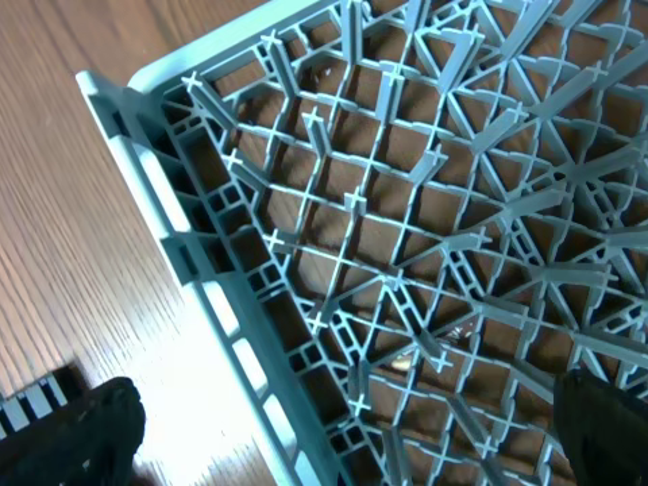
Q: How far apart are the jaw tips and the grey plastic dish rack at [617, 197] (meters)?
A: Straight-line range from the fingertips to the grey plastic dish rack at [617, 197]: 0.312 m.
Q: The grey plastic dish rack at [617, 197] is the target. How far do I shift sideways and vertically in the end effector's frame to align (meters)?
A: The in-plane displacement from the gripper axis to the grey plastic dish rack at [617, 197] amounts to 0.205 m right and 0.038 m down.
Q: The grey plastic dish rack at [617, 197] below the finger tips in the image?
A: No.
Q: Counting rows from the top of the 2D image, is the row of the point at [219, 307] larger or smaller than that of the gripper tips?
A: The row number is smaller for the point at [219, 307].
